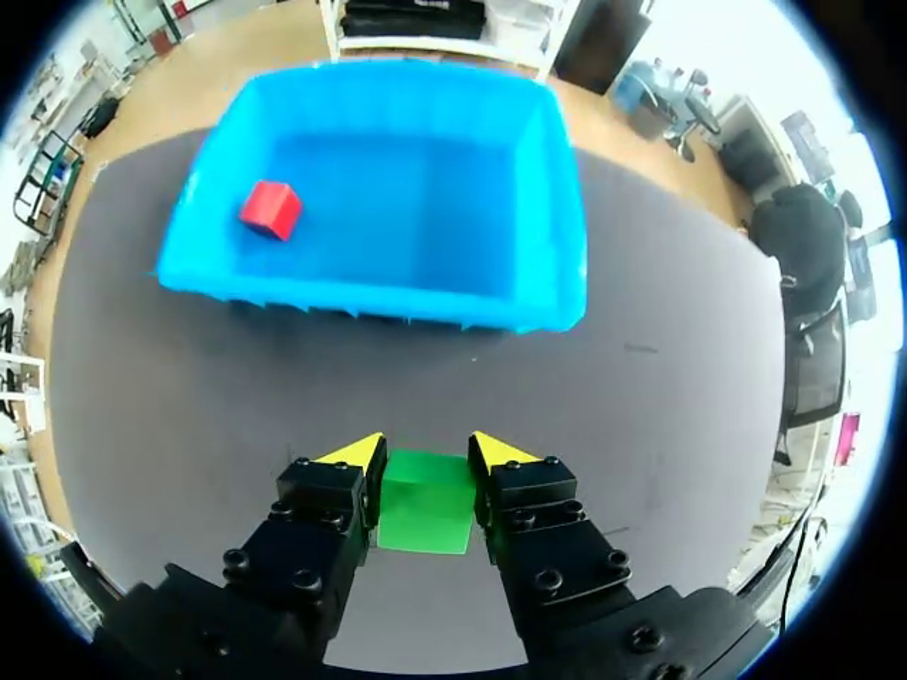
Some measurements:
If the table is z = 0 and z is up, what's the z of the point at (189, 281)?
approximately 0.067 m
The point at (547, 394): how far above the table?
approximately 0.000 m
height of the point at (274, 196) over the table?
approximately 0.033 m
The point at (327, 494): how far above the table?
approximately 0.119 m
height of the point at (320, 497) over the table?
approximately 0.119 m
